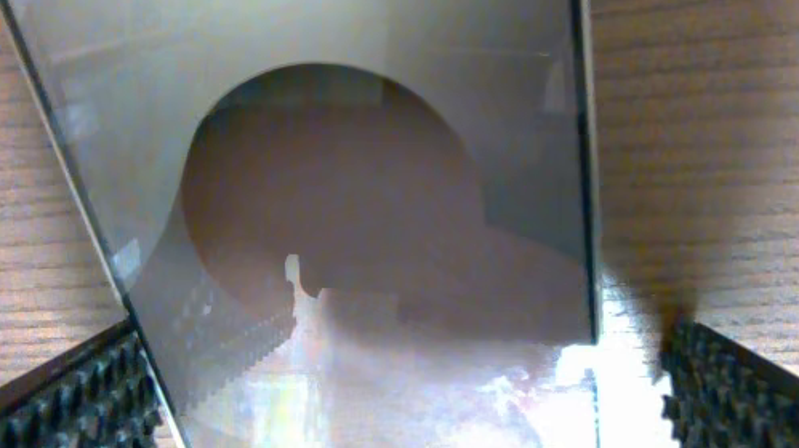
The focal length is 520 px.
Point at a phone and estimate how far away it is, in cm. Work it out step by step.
Pixel: (301, 39)
Edges: (63, 165), (594, 165)
Size in pixels = 594 - 63 = 531 px
True size ≈ 8.7 cm
Depth = focal length * true size / size in pixels = 520 * 8.7 / 531 = 8.5 cm
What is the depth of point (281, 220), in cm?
8.8
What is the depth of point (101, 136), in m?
0.084
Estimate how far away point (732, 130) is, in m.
0.081
